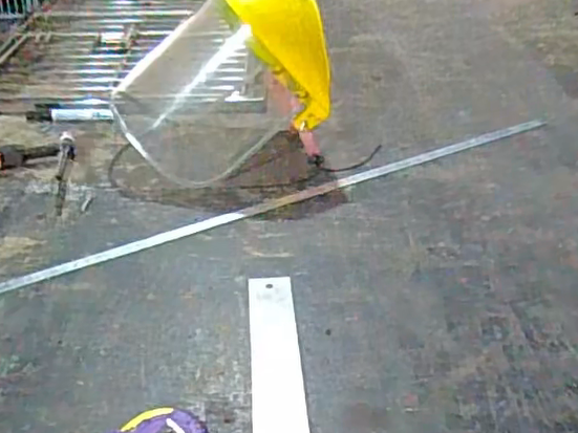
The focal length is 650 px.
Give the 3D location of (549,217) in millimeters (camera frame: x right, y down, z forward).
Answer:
(301, 3, 768)

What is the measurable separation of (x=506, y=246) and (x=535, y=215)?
82 mm

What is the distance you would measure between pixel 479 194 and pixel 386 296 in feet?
0.769

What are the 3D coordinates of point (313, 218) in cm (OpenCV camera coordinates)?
(2.7, 0.3, 75.3)

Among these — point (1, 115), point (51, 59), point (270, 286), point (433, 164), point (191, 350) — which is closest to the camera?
point (191, 350)

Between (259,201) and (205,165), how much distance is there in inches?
4.18

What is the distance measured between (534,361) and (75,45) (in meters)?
1.024

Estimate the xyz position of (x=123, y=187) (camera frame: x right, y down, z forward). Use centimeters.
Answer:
(-21.1, -3.7, 81.4)

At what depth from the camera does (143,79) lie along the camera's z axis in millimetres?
855

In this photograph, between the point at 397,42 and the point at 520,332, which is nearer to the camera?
the point at 520,332

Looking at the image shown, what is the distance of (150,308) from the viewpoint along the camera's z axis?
0.626 metres

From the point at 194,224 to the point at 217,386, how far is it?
245mm

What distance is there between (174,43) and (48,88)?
1.142 ft

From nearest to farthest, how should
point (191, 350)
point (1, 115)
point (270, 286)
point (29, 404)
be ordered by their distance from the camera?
point (29, 404)
point (191, 350)
point (270, 286)
point (1, 115)

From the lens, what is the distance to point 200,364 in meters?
0.568

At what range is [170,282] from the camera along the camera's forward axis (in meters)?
0.658

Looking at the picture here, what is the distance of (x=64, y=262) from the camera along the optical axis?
68.3cm

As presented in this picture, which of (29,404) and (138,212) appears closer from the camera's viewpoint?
(29,404)

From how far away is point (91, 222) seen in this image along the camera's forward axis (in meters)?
0.751

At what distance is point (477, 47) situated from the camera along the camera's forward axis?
121.1 cm

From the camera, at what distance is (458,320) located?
0.622m

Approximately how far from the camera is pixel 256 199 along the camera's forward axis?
793mm

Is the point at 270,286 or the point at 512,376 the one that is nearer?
the point at 512,376
